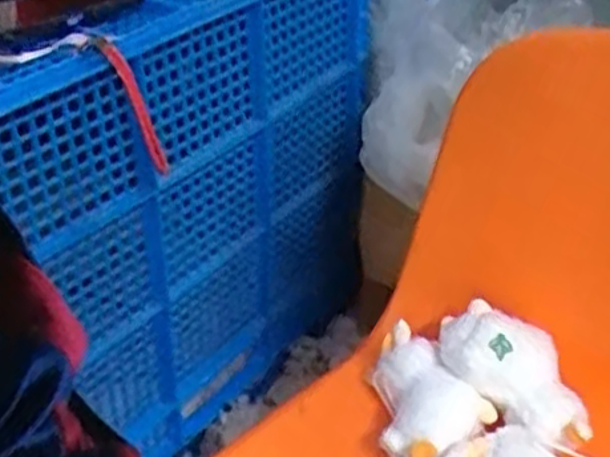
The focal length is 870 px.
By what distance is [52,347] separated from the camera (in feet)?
1.115

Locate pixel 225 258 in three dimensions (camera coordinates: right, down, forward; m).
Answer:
(-0.090, 0.033, 0.978)

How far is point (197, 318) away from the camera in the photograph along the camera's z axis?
0.963 metres

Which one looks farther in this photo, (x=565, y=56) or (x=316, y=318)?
(x=316, y=318)

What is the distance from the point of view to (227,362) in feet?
3.400

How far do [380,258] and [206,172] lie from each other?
265 millimetres

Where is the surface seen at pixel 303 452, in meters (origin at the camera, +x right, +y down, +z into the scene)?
(-0.001, 0.163, 0.639)

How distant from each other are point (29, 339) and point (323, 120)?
2.230ft

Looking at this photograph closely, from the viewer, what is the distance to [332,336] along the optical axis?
1.141m

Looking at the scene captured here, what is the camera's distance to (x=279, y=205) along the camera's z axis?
1.011 meters

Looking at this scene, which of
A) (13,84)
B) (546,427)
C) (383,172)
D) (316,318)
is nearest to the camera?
(546,427)

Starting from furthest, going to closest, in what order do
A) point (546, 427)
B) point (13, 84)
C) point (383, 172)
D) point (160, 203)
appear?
point (383, 172)
point (160, 203)
point (13, 84)
point (546, 427)

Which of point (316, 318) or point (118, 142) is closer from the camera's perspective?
point (118, 142)

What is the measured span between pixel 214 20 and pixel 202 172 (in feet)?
0.500

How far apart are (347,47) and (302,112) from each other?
99mm

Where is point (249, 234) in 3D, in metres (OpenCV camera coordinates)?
(-0.064, 0.007, 0.997)

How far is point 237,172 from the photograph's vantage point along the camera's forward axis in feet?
3.054

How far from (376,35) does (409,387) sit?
1.661 ft

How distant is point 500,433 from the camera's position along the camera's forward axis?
60.3cm

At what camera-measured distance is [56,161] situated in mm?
728

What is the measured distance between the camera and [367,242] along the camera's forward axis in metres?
1.064

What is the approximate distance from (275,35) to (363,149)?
187 mm

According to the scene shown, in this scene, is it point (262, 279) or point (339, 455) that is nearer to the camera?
point (339, 455)
